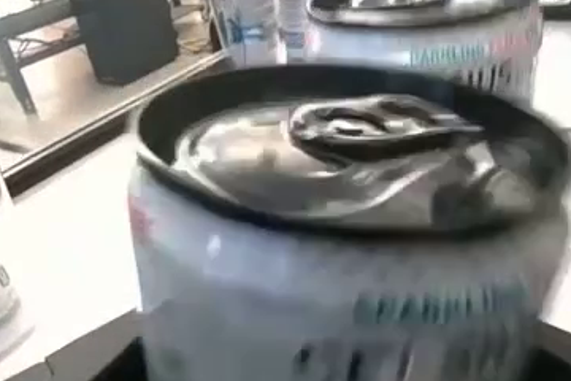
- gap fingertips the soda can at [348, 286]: 5.5 cm.
